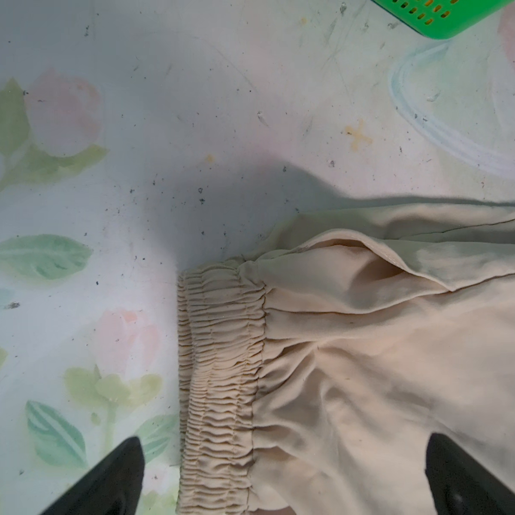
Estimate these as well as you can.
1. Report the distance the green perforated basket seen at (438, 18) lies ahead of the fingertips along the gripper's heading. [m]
0.199 meters
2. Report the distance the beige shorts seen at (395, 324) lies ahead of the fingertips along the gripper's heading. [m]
0.113 meters
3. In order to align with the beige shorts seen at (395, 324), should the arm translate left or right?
Right
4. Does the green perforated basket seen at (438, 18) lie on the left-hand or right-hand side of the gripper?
Right
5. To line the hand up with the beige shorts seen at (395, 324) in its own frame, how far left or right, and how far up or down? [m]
Right 0.084 meters, then down 0.035 meters
